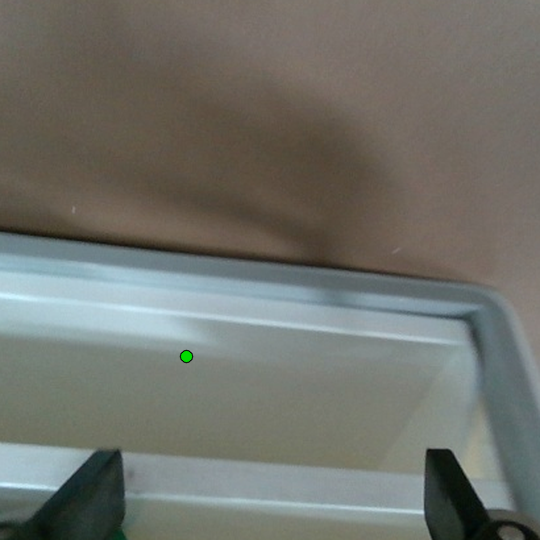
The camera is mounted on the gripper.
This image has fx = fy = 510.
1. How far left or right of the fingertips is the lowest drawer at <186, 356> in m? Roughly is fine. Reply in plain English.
With respect to the gripper tips, the lateral displacement of the lowest drawer at <186, 356> is 0.04 m to the left.
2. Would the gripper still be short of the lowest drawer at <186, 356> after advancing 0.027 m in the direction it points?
Yes
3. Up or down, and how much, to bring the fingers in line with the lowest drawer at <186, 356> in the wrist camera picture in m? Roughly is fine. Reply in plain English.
The up/down offset of the lowest drawer at <186, 356> from the tool axis, in the end effector's frame, is 0.03 m up.
